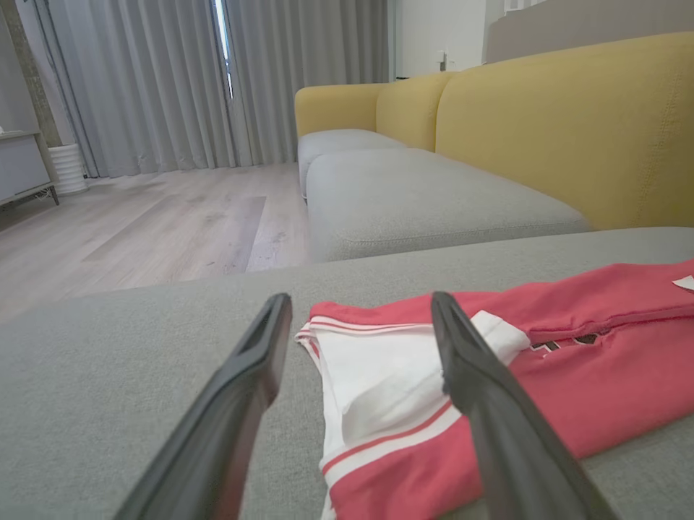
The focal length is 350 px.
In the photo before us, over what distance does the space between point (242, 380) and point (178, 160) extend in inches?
152.73

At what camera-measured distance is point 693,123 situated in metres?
0.58

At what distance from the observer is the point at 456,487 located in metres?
0.16

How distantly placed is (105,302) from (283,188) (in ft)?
7.16

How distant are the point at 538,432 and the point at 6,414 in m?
0.35

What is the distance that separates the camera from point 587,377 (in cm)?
22.3

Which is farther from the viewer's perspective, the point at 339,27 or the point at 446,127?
the point at 339,27

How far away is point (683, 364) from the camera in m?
0.23

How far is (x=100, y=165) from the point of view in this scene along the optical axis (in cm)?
337.3

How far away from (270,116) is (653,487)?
12.084ft

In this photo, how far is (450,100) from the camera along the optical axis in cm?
145.3

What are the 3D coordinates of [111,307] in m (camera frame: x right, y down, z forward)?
(-0.261, 0.053, 0.393)

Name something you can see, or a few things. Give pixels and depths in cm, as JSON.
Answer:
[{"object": "garment", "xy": [619, 340], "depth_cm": 24.7}]

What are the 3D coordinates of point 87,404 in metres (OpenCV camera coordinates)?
(-0.186, 0.103, 0.248)

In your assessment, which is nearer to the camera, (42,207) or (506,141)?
(506,141)

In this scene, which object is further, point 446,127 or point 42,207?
point 42,207

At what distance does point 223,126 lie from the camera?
3402 mm

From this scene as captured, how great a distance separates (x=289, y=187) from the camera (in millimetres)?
2546
